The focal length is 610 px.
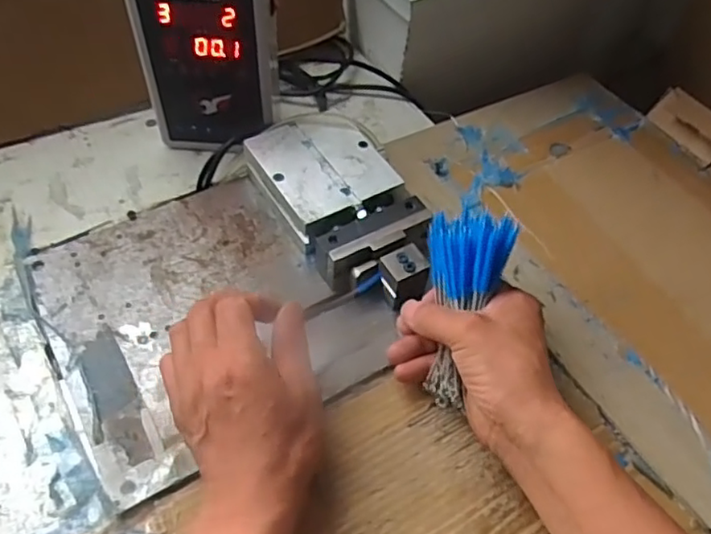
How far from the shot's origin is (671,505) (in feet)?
1.332

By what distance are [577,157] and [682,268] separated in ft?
0.488

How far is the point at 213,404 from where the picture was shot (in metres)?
0.351

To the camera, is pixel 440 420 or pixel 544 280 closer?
pixel 440 420

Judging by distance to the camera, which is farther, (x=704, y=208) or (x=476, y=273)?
(x=704, y=208)

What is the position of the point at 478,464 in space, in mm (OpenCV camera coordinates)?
(84, 135, 415)

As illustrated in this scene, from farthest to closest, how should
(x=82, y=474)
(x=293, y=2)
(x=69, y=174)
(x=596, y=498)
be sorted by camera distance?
(x=293, y=2)
(x=69, y=174)
(x=82, y=474)
(x=596, y=498)

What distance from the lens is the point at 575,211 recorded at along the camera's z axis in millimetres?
562

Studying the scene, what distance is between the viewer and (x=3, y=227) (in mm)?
518

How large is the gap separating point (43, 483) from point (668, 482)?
0.416 metres

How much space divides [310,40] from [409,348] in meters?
0.398

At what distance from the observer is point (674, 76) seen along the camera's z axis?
0.734 meters

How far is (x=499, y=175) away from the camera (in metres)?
0.582

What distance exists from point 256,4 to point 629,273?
0.379 m

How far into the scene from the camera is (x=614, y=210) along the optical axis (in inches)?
22.39

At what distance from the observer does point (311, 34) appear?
25.62 inches

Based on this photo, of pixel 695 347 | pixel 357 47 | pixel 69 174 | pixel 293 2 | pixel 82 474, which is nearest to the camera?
pixel 82 474

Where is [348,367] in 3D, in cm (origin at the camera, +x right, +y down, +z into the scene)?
(-0.5, 7.4, 44.6)

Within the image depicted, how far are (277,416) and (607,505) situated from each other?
0.623 feet

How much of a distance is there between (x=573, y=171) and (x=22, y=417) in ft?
1.692

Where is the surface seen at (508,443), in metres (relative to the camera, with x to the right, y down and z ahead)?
(0.093, 0.107, 0.369)

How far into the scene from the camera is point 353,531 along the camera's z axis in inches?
14.98

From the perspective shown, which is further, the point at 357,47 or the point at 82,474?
the point at 357,47
